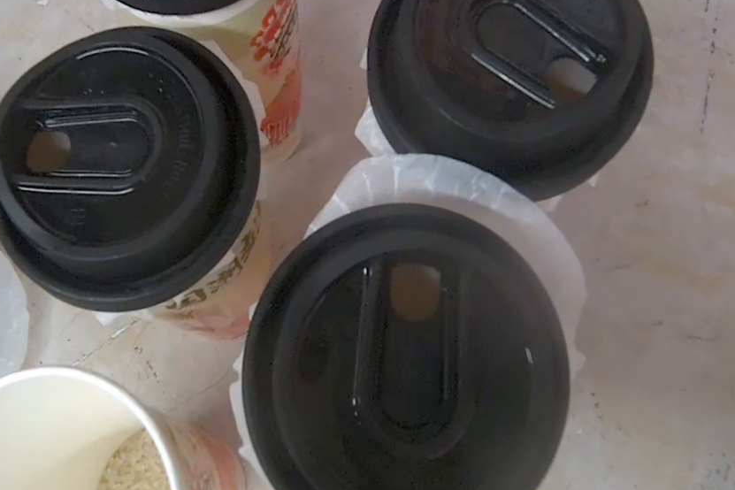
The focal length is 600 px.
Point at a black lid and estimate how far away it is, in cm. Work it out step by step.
Position in the image: (406, 351)
Opposite edges: (243, 382), (569, 382)
Size in the image = 569 - 243 = 326 px
Physical size: about 8.6 cm
Distance from the camera = focal length * physical size / size in the image = 600 * 8.6 / 326 = 15.8 cm
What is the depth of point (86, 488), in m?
0.28
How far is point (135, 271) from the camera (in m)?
0.18
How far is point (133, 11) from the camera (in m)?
0.23
